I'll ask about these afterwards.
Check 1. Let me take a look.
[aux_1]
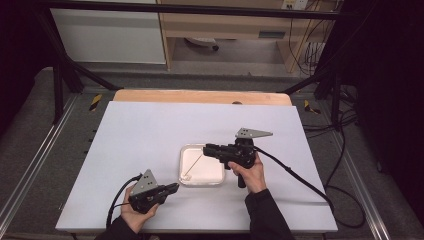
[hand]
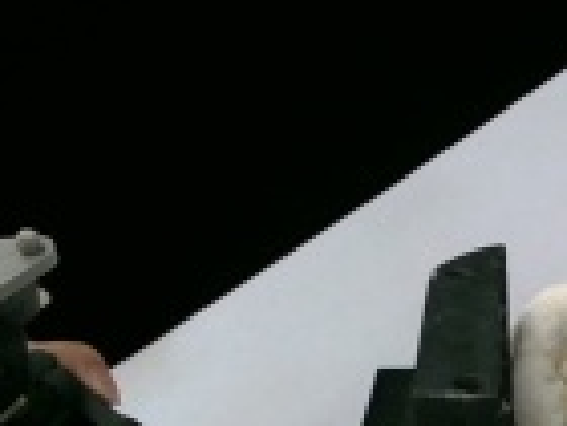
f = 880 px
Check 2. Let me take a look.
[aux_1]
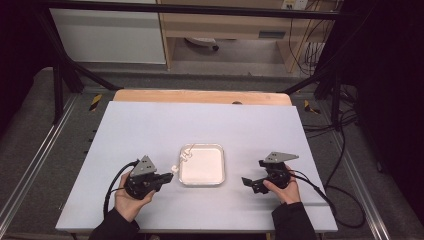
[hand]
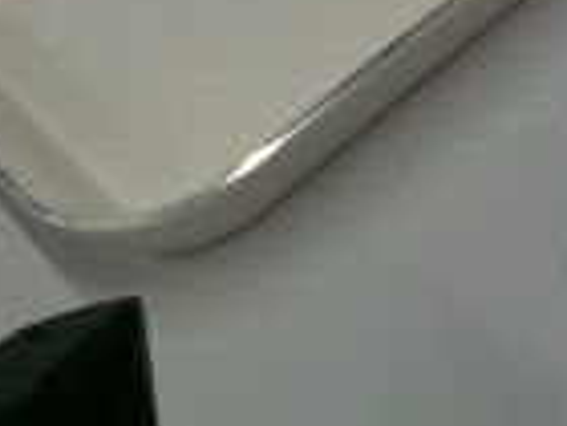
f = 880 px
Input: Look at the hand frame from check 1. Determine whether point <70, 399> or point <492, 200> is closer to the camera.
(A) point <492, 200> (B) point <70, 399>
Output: B
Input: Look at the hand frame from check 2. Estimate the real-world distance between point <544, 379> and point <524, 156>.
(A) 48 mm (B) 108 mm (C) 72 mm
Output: A
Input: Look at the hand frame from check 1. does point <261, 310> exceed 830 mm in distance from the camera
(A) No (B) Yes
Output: A
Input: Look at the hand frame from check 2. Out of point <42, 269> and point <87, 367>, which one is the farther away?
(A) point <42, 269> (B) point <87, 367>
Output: A
